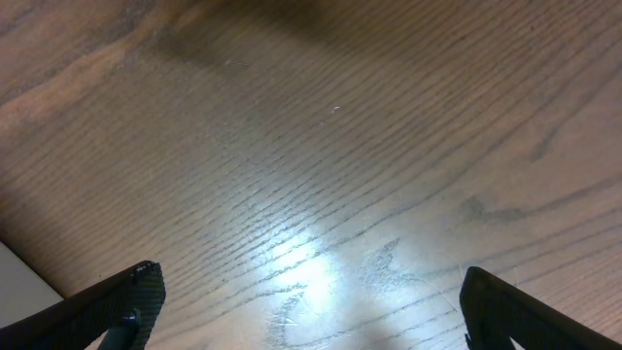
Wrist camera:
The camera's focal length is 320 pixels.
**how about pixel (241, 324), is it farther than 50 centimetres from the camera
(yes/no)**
No.

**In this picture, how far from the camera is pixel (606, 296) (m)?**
Roughly 0.233 metres from the viewpoint.

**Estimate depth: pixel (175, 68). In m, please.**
0.179 metres.

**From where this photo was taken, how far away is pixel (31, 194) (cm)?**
Maybe 19.8 centimetres.

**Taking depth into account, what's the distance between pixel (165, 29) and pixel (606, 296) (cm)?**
Roughly 35.1 centimetres in a straight line.

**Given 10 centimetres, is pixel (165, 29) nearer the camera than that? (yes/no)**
No.

